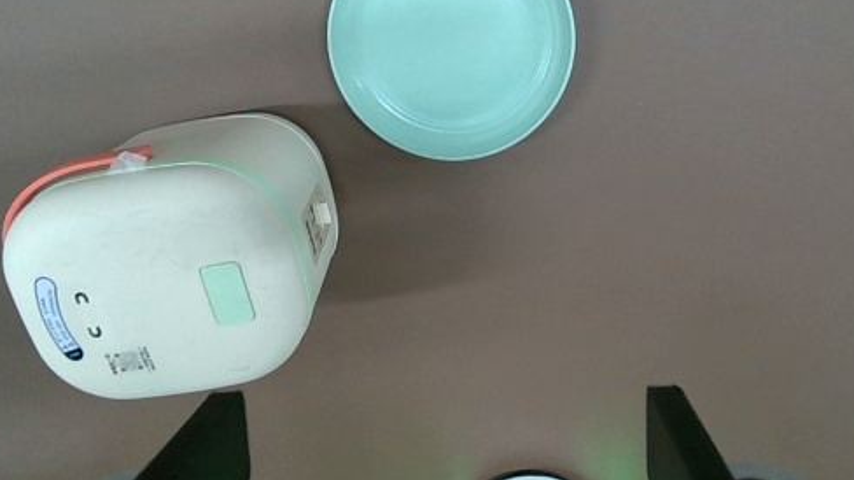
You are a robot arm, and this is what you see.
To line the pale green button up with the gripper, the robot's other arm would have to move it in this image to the right.
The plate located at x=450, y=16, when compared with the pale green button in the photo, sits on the right.
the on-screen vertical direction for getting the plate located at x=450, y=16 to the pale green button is down
